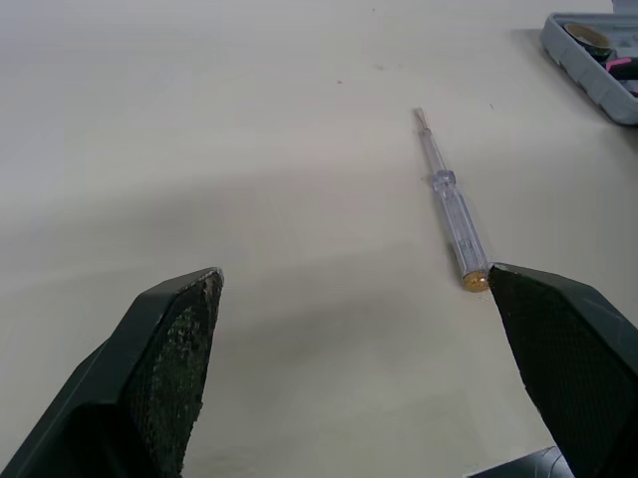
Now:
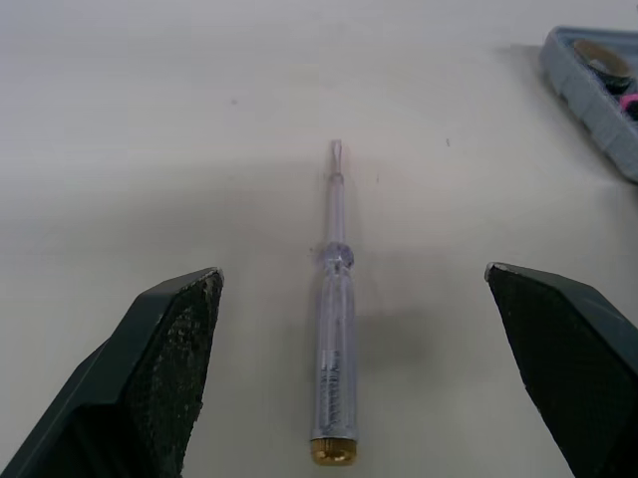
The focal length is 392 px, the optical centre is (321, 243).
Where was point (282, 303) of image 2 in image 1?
[417, 210]
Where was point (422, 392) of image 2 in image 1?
[517, 254]
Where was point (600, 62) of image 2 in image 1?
[585, 38]
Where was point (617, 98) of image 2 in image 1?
[602, 64]
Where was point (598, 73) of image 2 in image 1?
[586, 46]
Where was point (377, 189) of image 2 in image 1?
[452, 139]
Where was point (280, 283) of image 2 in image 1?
[411, 199]
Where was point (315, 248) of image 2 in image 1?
[425, 177]
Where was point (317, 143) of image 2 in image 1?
[402, 110]
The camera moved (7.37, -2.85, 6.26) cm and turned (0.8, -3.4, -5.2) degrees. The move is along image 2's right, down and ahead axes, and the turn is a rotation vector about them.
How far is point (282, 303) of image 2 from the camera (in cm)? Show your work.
Match in image 1: (417, 210)
Lens distortion: small
Corrected for the turn = (417, 210) rotated by (-0.8, 3.4, 5.2) degrees = (444, 225)
Disparity in x = 444 − 282 = 162 px
Pixels from centre = 444 − 321 = 123 px
Depth = (focal length × move right − pixels from centre × move ahead) / disparity = (392 × 7.37 − 123 × 6.26) / 162 = (2889.04 − 769.98) / 162 = 2119.06 / 162 = 13.1 cm
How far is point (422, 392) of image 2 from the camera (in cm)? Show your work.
Match in image 1: (517, 254)
Lens distortion: small
Corrected for the turn = (517, 254) rotated by (-0.8, 3.4, 5.2) degrees = (545, 279)
Disparity in x = 545 − 422 = 123 px
Pixels from centre = 545 − 321 = 224 px
Depth = (focal length × move right − pixels from centre × move ahead) / disparity = (392 × 7.37 − 224 × 6.26) / 123 = (2889.04 − 1402.24) / 123 = 1486.8 / 123 = 12.1 cm
